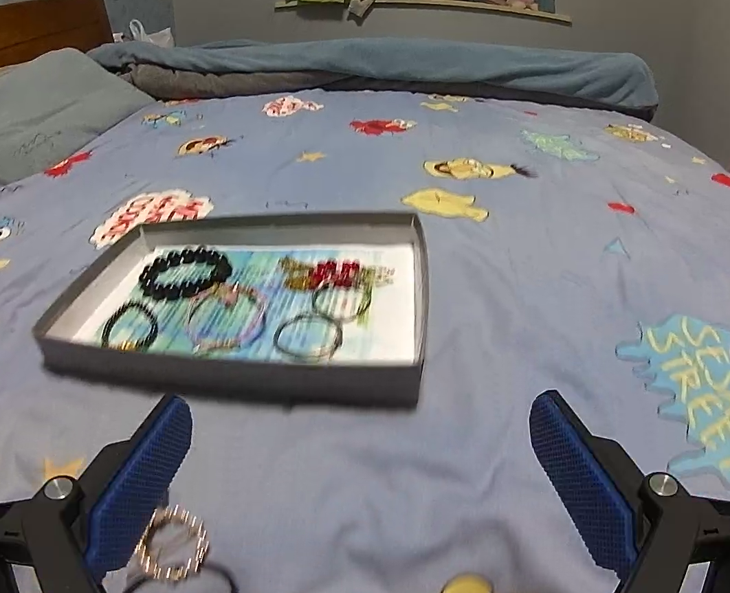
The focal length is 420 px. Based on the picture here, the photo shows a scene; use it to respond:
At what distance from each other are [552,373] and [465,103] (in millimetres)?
905

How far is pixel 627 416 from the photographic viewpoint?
0.22m

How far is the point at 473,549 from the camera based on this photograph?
15.8 cm

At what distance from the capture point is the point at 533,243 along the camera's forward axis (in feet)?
1.28

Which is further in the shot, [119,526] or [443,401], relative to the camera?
[443,401]

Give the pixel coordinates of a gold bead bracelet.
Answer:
(172,543)

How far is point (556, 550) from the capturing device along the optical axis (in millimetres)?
150

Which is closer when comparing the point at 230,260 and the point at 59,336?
the point at 59,336

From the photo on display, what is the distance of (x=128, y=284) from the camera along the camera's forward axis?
36.7 cm

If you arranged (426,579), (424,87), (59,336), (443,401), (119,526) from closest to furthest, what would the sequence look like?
(119,526), (426,579), (443,401), (59,336), (424,87)

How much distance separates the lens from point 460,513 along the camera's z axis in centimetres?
17.3

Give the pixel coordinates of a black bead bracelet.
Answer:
(187, 271)

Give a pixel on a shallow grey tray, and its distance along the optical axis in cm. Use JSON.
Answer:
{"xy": [230, 376], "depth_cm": 23.9}

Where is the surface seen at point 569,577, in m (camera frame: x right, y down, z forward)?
(0.089, 0.123, 0.138)

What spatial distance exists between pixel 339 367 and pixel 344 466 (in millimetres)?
53

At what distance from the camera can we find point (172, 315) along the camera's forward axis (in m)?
0.33

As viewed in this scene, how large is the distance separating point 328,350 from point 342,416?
0.06 metres

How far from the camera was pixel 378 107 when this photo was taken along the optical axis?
36.09 inches

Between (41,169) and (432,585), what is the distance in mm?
944

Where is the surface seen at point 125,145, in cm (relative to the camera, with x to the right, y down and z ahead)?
(-51.0, -31.9, 75.6)
